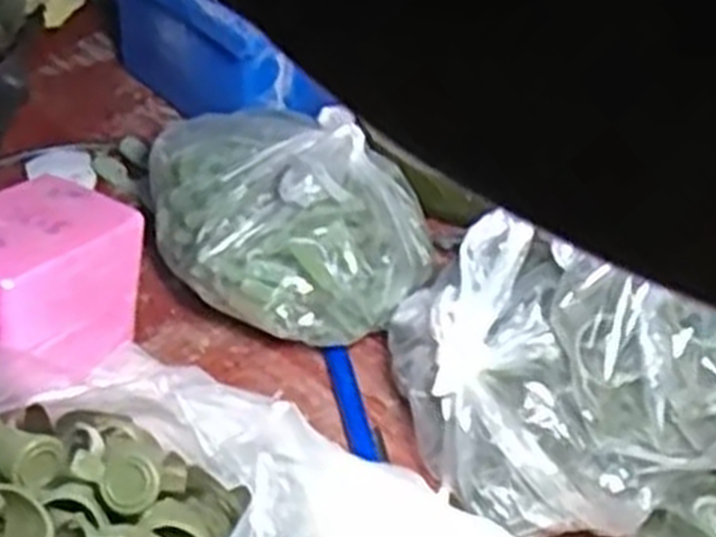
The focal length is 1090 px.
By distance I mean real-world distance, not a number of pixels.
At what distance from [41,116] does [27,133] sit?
0.020 meters

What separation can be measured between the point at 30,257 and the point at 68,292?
0.018 m

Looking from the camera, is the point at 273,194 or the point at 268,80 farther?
the point at 268,80

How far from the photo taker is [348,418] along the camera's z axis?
40.8cm

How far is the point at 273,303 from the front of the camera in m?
0.403

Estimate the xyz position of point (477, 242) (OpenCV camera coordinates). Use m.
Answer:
(0.040, -0.009, 0.366)

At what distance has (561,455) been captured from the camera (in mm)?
351

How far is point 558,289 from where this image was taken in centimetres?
37.0

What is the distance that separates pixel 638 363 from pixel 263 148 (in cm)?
17.3

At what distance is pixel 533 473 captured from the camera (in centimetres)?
35.6

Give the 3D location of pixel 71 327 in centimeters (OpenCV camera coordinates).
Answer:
(-9.8, 2.0, 36.5)

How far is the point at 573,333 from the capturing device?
35.5 cm

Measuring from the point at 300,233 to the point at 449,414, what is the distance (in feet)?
0.287

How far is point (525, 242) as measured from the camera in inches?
14.22

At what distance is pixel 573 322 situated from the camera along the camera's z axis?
35.5 cm

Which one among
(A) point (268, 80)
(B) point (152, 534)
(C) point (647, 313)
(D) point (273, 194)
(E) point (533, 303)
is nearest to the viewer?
(B) point (152, 534)

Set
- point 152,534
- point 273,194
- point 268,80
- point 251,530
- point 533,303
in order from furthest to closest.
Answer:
point 268,80 > point 273,194 > point 533,303 > point 152,534 > point 251,530

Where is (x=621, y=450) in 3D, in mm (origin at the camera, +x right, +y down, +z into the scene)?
(82, 57, 348)

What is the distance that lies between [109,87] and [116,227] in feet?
0.611

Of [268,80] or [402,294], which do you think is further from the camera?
[268,80]

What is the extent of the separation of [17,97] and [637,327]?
0.316 m

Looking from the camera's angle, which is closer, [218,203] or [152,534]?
[152,534]

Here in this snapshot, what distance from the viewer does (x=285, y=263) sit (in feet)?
1.326
